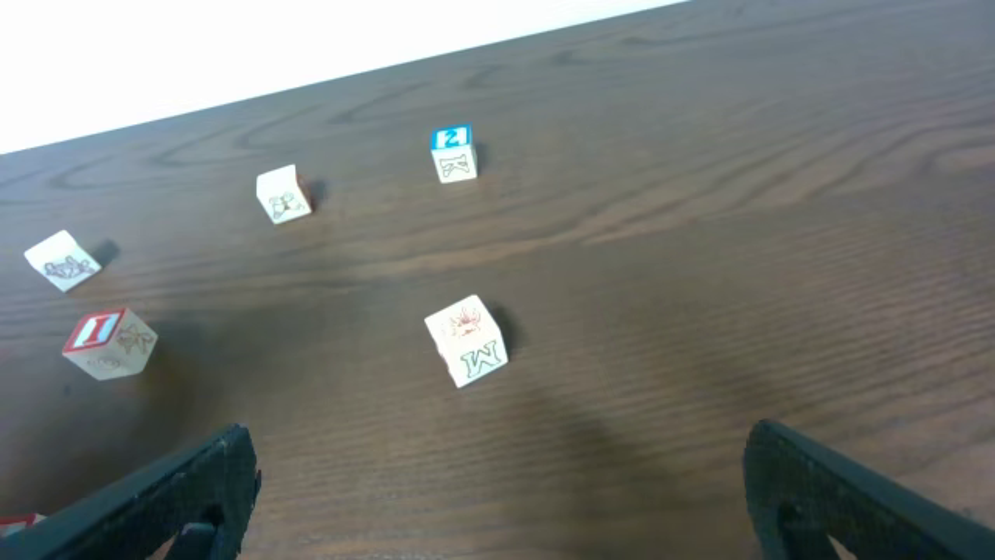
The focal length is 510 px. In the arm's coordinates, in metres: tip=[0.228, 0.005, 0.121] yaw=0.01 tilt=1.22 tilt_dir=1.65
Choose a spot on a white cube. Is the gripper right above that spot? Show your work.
White cube: at (454, 154)
Spot straight below the gripper: below the picture
Gap right in the picture ≈ -0.051 m
Gap up in the picture ≈ 0.285 m
Picture right, in the arm's axes = (cos(yaw), sin(yaw)) = (cos(0.01), sin(0.01)) = (1.000, 0.010)
Picture up, in the arm's axes = (-sin(yaw), cos(yaw)) = (-0.010, 1.000)
Move = gap right · picture right + gap up · picture up = -0.051 · (1.000, 0.010) + 0.285 · (-0.010, 1.000) = (-0.054, 0.284) m
Target = tip + move = (0.228, 0.005) + (-0.054, 0.284) = (0.174, 0.289) m
Distance to move = √((-0.054)² + 0.284²) = 0.289 m
Lined up (within 0.02 m)? 0.289 ≥ 0.02, so no
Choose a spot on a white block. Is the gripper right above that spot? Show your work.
White block: at (64, 263)
Spot straight below the gripper: below the picture
Gap right in the picture ≈ -0.347 m
Gap up in the picture ≈ 0.225 m
Picture right, in the arm's axes = (cos(yaw), sin(yaw)) = (cos(0.01), sin(0.01)) = (1.000, 0.010)
Picture up, in the arm's axes = (-sin(yaw), cos(yaw)) = (-0.010, 1.000)
Move = gap right · picture right + gap up · picture up = -0.347 · (1.000, 0.010) + 0.225 · (-0.010, 1.000) = (-0.349, 0.222) m
Target = tip + move = (0.228, 0.005) + (-0.349, 0.222) = (-0.121, 0.227) m
Distance to move = √((-0.349)² + 0.222²) = 0.414 m
Lined up (within 0.02 m)? 0.414 ≥ 0.02, so no
